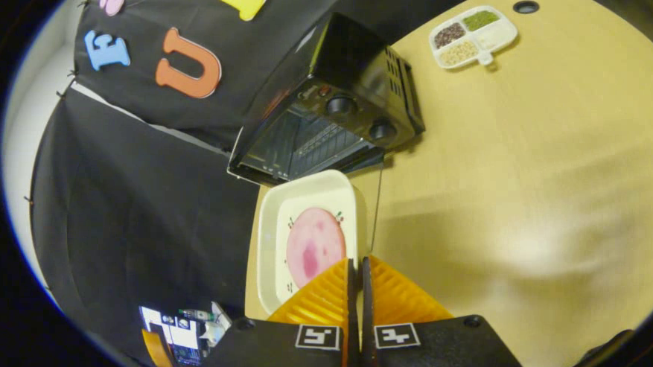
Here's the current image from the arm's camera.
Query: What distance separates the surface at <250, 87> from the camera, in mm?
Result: 776
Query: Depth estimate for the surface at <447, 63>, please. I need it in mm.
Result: 300
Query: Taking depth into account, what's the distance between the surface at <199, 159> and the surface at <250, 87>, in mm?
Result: 587
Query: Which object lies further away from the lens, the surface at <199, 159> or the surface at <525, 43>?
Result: surface at <199, 159>
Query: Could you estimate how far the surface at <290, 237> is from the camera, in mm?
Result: 219
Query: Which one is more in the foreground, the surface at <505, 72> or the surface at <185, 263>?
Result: surface at <505, 72>
